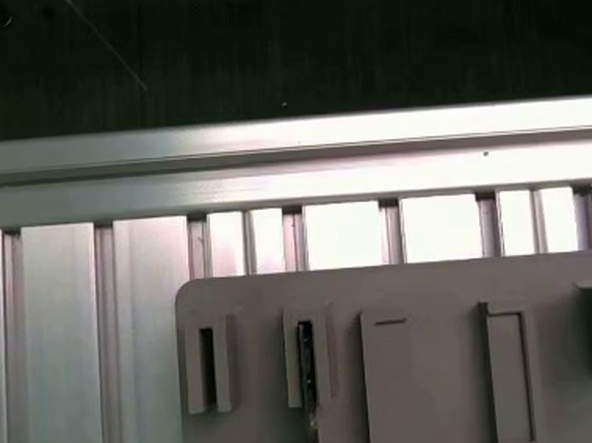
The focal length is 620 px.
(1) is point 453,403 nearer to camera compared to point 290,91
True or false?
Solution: true
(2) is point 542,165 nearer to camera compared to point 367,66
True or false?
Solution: true
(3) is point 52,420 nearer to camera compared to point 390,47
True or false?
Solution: true
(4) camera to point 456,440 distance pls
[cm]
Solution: about 23.5 cm
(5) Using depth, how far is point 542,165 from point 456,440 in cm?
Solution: about 11.7 cm
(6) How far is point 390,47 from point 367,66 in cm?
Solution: about 5.3 cm
